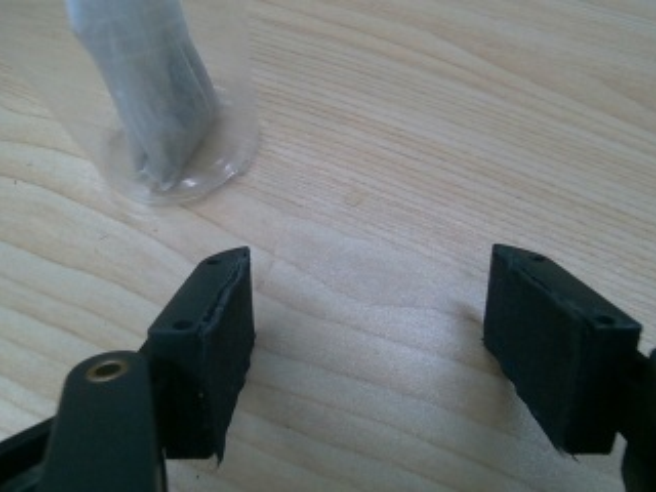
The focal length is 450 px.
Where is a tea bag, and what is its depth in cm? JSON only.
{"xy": [132, 31], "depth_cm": 10.1}
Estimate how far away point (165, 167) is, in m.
0.128
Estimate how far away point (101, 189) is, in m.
0.130
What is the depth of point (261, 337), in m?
0.107
